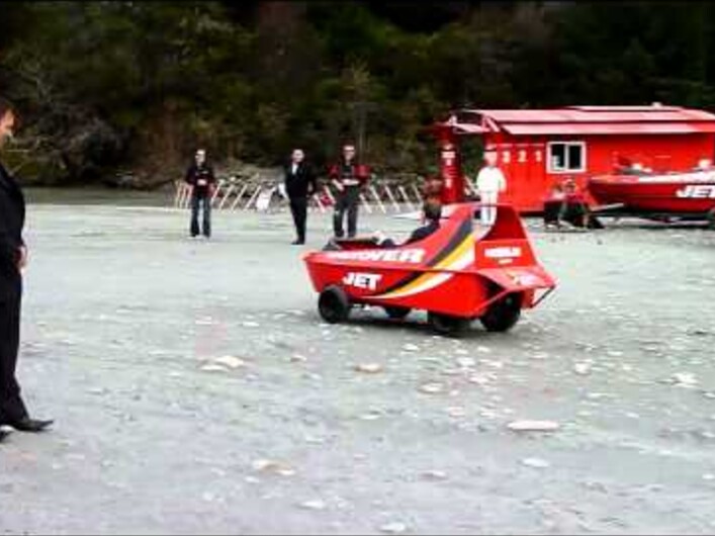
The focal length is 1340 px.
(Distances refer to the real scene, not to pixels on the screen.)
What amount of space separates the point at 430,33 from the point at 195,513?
2727 inches

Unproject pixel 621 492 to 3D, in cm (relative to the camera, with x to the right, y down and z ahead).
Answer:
(146, 124, 742)

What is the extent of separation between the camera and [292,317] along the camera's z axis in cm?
1440

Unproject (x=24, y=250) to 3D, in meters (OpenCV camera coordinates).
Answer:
(-2.03, -0.11, 8.17)

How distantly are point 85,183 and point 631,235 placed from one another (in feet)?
114

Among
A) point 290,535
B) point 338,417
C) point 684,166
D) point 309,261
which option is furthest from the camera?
point 684,166

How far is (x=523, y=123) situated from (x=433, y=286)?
906 inches

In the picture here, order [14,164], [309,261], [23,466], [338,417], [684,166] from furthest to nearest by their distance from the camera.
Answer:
[14,164], [684,166], [309,261], [338,417], [23,466]

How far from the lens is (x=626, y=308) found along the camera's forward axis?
15930 mm

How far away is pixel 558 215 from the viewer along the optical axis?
103ft

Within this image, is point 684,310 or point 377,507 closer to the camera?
point 377,507

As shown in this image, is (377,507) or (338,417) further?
(338,417)

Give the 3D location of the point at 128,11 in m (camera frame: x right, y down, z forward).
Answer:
(-10.90, -12.22, 63.69)

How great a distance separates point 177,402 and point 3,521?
119 inches

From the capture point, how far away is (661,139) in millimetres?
37492

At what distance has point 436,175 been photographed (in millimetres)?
49602

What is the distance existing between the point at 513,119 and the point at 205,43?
30.4m

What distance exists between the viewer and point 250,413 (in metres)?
9.22

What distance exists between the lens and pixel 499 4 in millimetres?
74834

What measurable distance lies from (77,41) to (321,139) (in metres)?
13.6

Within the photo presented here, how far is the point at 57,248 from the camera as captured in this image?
78.7 ft

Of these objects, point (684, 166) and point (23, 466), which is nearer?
point (23, 466)

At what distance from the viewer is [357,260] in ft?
45.6
